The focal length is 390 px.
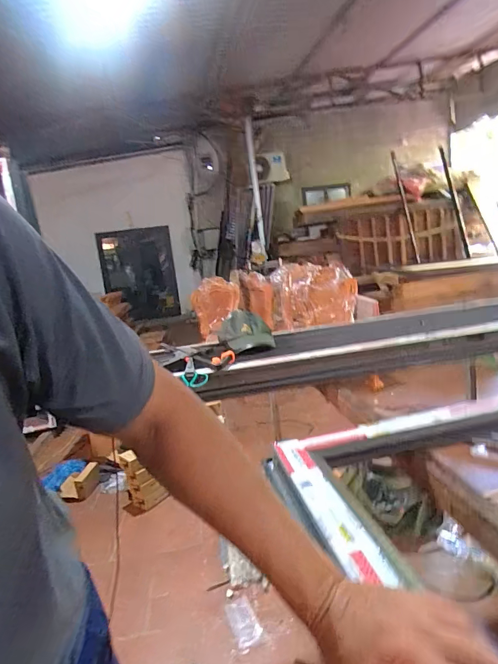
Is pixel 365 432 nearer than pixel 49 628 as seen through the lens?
No

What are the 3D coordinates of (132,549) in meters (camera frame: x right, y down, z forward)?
(-0.519, 0.972, 1.736)

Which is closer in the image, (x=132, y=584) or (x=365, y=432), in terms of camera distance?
(x=365, y=432)

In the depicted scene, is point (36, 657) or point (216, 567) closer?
point (36, 657)

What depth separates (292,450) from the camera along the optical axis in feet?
2.227

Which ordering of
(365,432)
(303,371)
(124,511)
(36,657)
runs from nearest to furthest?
(36,657)
(365,432)
(303,371)
(124,511)

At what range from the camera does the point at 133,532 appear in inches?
72.44

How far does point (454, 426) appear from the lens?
2.408 feet

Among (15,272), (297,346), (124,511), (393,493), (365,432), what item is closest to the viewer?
(15,272)

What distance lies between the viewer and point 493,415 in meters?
0.744

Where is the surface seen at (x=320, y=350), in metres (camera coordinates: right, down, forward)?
(0.208, 0.057, 1.139)

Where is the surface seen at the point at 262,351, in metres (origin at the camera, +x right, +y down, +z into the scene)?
(0.041, 0.062, 1.199)

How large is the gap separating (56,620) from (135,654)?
1.252 metres

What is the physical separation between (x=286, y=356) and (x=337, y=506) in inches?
24.82

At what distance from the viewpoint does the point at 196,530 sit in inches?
72.36

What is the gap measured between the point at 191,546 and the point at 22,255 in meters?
1.820

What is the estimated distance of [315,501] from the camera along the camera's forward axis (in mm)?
542

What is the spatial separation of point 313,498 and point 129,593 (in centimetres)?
135.8

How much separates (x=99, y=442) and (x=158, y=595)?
1.262 meters

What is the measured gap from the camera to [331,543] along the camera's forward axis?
0.464 m

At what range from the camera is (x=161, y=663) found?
4.057 feet

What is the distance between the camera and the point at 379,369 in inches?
44.73

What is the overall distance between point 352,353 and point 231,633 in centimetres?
103.2
